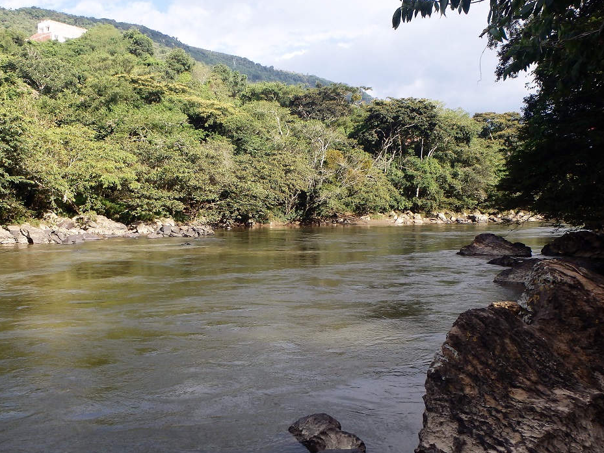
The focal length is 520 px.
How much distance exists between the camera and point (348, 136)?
5545 cm

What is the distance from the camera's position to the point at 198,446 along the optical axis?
4.39 m

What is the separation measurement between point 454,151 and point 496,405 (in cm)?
5175

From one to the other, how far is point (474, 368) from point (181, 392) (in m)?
3.15

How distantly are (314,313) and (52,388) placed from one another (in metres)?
5.20

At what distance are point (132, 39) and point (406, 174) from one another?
48084 mm

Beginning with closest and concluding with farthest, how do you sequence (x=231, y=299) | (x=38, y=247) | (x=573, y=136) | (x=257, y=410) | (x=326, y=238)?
(x=257, y=410) → (x=231, y=299) → (x=573, y=136) → (x=38, y=247) → (x=326, y=238)

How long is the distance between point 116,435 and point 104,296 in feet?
23.6

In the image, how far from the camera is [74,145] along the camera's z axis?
28057mm

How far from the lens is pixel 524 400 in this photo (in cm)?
391

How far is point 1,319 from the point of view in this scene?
29.2 ft

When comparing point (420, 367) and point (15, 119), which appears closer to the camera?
point (420, 367)

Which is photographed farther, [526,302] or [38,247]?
[38,247]

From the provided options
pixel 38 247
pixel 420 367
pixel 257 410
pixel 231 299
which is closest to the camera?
pixel 257 410

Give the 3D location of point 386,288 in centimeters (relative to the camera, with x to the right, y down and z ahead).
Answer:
(206, 152, 1290)

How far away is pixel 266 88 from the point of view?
67711mm

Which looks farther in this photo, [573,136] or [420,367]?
[573,136]

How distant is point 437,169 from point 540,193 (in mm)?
34141

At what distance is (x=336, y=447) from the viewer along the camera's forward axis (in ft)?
13.8

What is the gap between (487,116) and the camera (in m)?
64.5

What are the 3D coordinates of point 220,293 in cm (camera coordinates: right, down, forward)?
(-188, 155, 1189)

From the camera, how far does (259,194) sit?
122ft

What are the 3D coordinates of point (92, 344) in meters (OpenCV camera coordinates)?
(-3.09, 1.74, 7.45)
